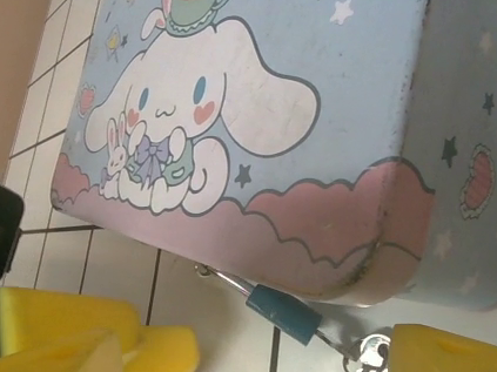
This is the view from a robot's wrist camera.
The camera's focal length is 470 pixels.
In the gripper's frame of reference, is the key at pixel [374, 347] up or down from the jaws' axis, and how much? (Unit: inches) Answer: In the end effector's frame, the vertical correction needed to align with the key at pixel [374, 347] is 1.8 inches down.
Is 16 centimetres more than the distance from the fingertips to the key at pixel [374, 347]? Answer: yes
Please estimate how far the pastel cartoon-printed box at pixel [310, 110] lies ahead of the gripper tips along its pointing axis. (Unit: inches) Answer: Roughly 1.0 inches ahead of the tips.
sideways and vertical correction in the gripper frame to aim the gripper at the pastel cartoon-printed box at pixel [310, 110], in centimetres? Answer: The gripper should go 1.2 centimetres right and 4.2 centimetres up.
